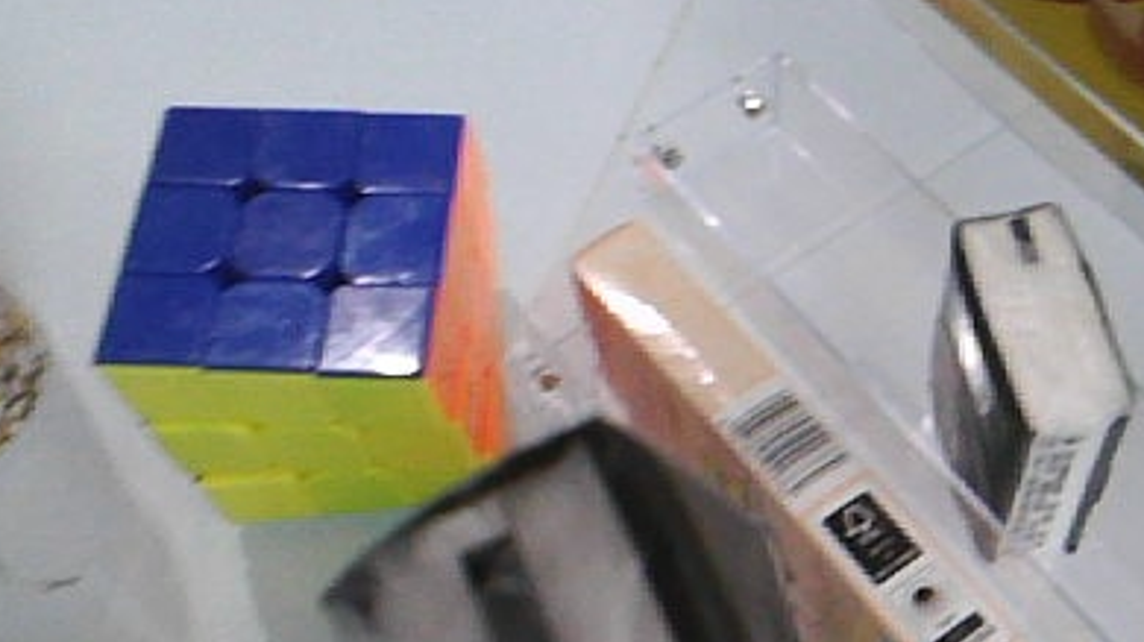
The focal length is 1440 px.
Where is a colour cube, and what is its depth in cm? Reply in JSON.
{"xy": [300, 332], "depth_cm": 38.0}
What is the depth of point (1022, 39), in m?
0.326
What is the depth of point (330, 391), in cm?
38.1
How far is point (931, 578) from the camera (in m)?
0.341
